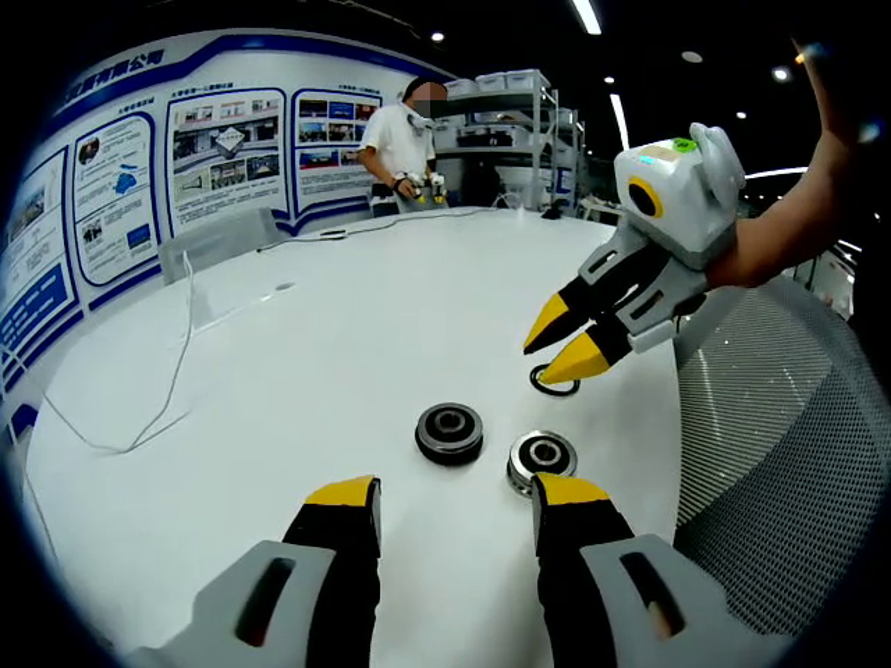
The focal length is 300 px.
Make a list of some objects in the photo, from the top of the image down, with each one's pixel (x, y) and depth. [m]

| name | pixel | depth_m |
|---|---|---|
| white storage bin | [444, 135] | 2.324 |
| white storage bin | [521, 137] | 2.084 |
| white storage bin | [564, 155] | 2.890 |

